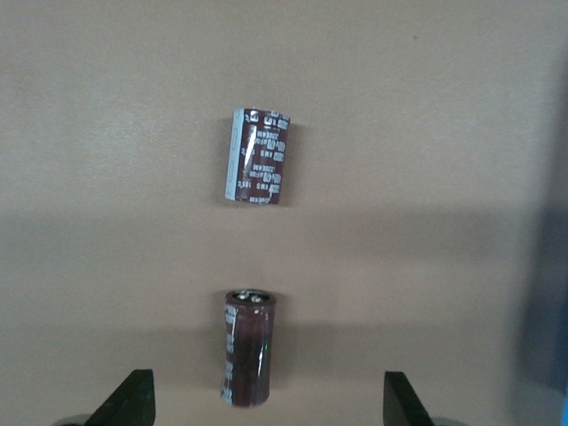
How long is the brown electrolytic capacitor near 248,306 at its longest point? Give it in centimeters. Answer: 6.6 cm
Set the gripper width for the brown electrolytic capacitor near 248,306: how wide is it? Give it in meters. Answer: 0.025 m
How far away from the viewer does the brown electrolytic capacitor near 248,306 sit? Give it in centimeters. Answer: 21.0 cm
